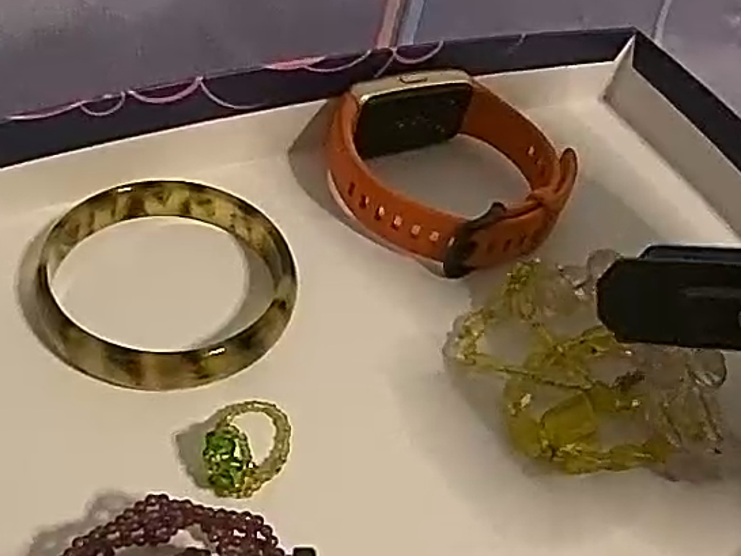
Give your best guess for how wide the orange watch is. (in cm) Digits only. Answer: 6.8
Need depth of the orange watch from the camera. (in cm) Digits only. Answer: 23.1
